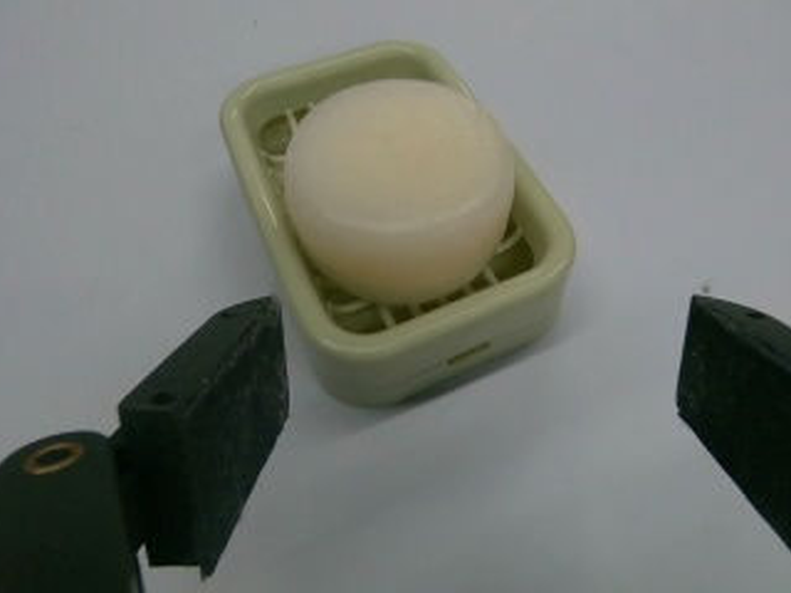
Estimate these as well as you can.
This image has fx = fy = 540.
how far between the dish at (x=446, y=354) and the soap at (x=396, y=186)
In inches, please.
1.9

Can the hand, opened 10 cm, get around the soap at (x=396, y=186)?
yep

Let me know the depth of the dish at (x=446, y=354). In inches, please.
6.0

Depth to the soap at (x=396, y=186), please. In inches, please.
5.6

